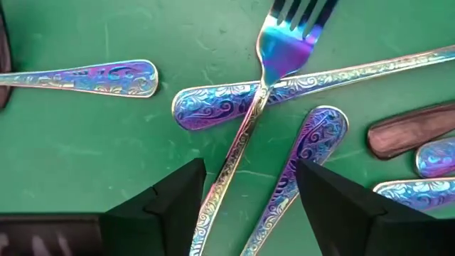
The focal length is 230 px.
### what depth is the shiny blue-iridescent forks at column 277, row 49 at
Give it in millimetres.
102 millimetres.

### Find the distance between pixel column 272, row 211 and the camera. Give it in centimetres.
11.4 centimetres.

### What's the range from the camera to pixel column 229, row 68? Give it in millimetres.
108 millimetres.

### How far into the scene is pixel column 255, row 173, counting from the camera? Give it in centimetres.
11.4 centimetres.

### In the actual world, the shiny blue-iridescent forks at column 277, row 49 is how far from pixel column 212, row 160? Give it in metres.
0.060 metres.

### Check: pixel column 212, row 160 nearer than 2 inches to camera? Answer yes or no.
No.

